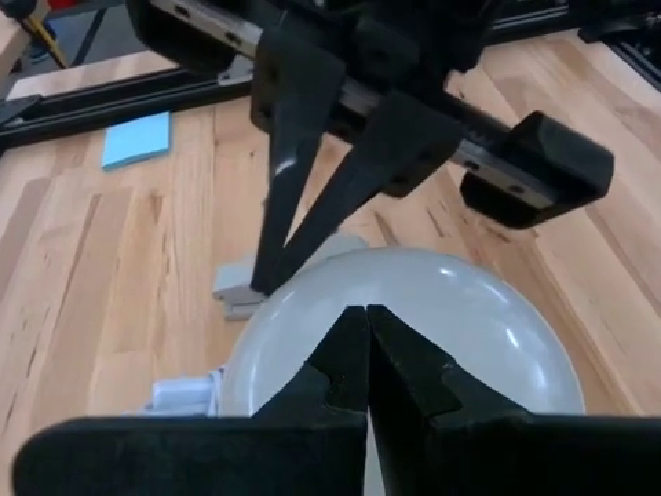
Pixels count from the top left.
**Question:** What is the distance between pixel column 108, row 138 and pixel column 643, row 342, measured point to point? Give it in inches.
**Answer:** 20.3

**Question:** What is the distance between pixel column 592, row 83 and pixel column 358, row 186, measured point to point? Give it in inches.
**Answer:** 15.9

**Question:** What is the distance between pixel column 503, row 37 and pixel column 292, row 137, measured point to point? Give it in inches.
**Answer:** 18.0

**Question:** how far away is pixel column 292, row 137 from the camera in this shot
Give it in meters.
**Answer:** 0.156

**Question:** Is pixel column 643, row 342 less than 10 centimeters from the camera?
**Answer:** nope

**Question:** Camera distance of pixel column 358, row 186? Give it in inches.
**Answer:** 6.3

